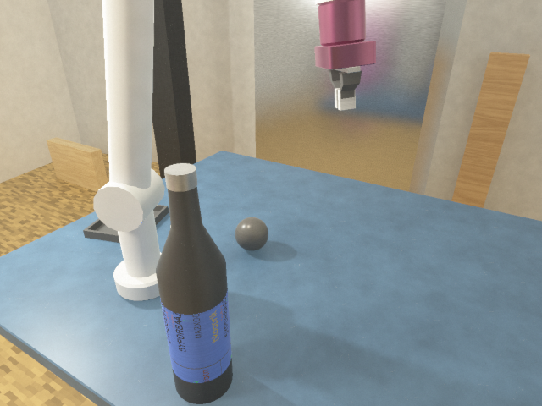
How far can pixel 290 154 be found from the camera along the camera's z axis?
5.314 ft

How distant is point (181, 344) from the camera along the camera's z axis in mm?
421

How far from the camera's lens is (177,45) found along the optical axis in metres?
1.932

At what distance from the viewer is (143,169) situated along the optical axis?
1.805 ft

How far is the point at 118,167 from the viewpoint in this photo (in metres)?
0.536

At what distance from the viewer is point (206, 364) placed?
1.435 feet

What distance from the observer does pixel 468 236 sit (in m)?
0.814

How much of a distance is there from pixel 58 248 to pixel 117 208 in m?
0.306

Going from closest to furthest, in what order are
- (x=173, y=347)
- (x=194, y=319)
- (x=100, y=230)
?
(x=194, y=319), (x=173, y=347), (x=100, y=230)

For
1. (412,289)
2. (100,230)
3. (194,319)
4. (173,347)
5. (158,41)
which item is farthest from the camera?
(158,41)

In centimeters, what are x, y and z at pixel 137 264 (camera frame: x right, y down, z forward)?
(-21.9, 10.1, 61.6)

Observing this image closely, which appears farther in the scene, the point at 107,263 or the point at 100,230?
the point at 100,230

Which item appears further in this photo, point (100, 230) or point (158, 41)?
point (158, 41)

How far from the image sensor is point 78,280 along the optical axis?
0.676 meters

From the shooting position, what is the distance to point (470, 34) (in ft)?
7.252

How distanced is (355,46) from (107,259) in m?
0.594

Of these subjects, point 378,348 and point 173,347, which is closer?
point 173,347

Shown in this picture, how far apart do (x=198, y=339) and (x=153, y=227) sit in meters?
0.252

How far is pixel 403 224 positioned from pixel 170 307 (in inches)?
24.30

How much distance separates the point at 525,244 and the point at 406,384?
19.09 inches

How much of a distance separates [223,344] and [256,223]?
12.36 inches

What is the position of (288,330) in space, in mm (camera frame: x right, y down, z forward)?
(27, 196, 575)

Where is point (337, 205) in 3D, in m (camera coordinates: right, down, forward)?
(0.166, 0.005, 0.939)
